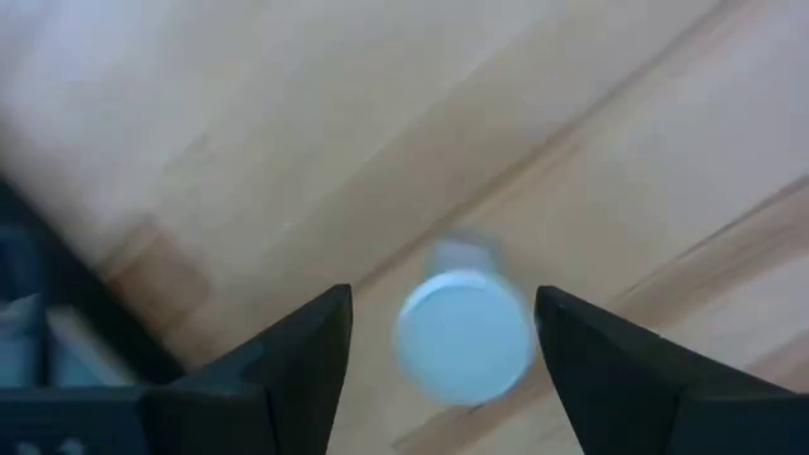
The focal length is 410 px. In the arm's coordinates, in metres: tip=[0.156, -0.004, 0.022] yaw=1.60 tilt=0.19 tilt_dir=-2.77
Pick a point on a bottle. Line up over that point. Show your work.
Bottle: at (462, 335)
Going straight down, the gripper lands at: (445, 303)
Offset right in the image ≈ 0.003 m
Offset up in the image ≈ 0.001 m
Image right, in the arm's axes = (cos(yaw), sin(yaw)) = (cos(1.60), sin(1.60)) = (-0.029, 1.000)
Image up, in the arm's axes = (-sin(yaw), cos(yaw)) = (-1.000, -0.029)
Move = offset right · image right + offset up · image up = 0.003 · (-0.029, 1.000) + 0.001 · (-1.000, -0.029) = (-0.001, 0.003) m
Target = tip + move = (0.156, -0.004) + (-0.001, 0.003) = (0.155, -0.001) m
Length of the move = √((-0.001)² + 0.003²) = 0.003 m
Lined up before moving (within 0.02 m)? 0.003 < 0.02, so yes
